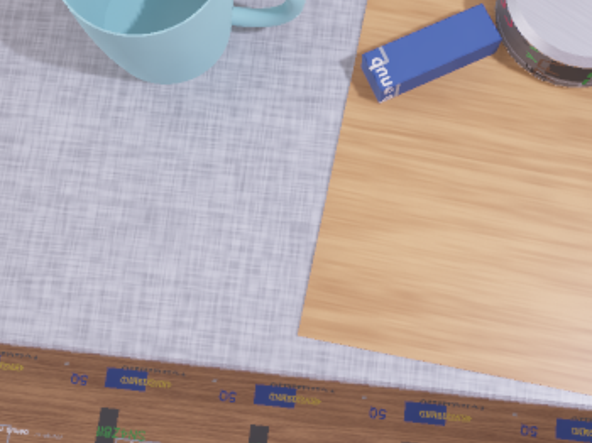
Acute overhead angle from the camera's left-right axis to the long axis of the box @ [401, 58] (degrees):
24°
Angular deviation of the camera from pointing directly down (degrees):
13°
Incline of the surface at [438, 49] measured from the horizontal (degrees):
0°
